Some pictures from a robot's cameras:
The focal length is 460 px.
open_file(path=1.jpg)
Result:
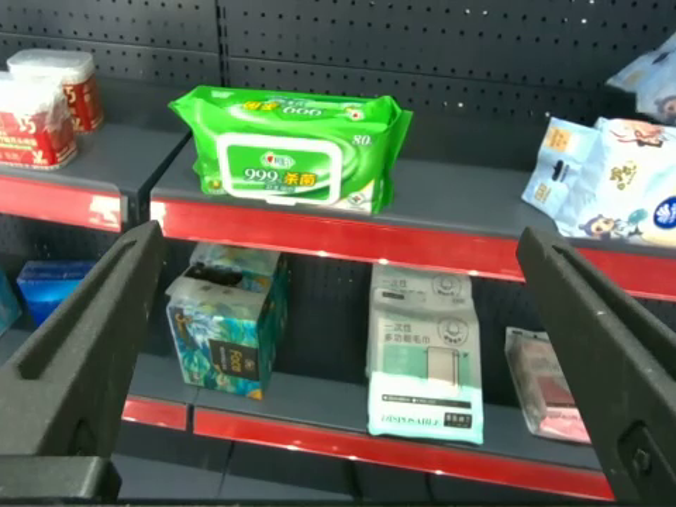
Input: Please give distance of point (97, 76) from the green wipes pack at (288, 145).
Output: 44.9 cm
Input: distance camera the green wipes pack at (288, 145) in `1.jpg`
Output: 40.8 cm
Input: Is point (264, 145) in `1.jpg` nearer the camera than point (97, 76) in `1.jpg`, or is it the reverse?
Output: point (264, 145) in `1.jpg`
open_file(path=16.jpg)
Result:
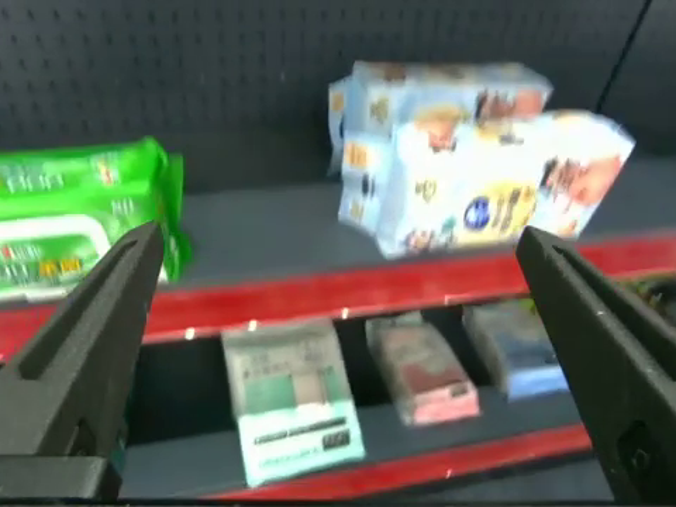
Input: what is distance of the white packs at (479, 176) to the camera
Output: 39.2 cm
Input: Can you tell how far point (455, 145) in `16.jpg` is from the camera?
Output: 38.9 cm
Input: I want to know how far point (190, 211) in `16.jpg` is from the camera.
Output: 45.3 cm
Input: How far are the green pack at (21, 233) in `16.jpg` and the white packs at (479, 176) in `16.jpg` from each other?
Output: 34.4 cm
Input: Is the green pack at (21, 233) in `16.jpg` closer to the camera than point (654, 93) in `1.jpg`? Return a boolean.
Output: true
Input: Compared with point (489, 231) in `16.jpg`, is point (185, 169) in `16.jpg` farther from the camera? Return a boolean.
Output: true
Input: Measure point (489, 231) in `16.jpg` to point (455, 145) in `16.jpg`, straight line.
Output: 9.2 cm
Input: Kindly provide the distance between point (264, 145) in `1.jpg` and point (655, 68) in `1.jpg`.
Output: 43.5 cm
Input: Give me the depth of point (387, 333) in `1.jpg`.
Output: 73.5 cm
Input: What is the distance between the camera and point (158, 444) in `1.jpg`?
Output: 96.3 cm
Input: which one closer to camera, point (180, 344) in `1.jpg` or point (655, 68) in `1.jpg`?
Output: point (655, 68) in `1.jpg`
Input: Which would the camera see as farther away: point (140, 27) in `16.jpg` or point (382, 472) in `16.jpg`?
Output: point (382, 472) in `16.jpg`
